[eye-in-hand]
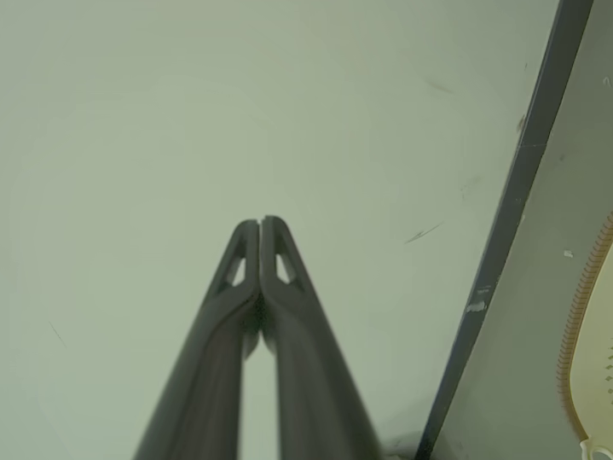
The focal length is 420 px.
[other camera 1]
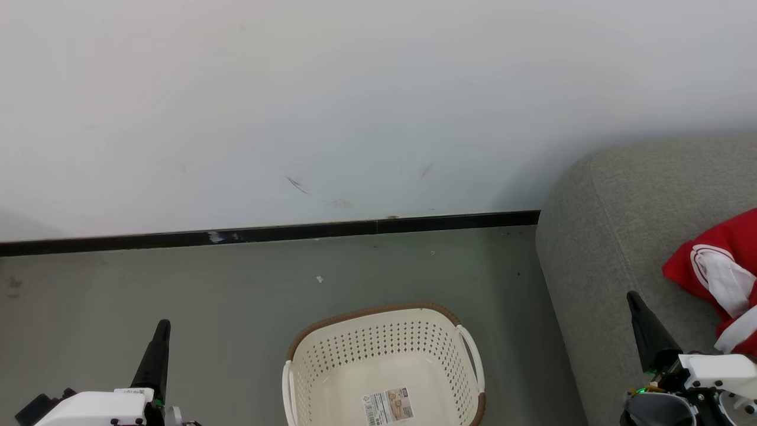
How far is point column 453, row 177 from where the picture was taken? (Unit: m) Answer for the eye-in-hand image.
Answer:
Approx. 0.665m.
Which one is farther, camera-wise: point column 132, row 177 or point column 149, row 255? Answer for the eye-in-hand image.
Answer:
Point column 149, row 255.
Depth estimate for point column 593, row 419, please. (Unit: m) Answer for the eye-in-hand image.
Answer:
Approx. 0.474m.
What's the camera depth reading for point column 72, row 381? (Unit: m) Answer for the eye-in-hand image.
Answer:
Approx. 0.743m.
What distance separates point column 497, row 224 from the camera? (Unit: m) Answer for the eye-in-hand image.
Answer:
Approx. 0.745m.
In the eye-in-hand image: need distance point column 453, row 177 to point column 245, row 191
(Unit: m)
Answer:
Approx. 0.309m.
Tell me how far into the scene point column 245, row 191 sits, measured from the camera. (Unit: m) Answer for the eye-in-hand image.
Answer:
Approx. 0.594m.
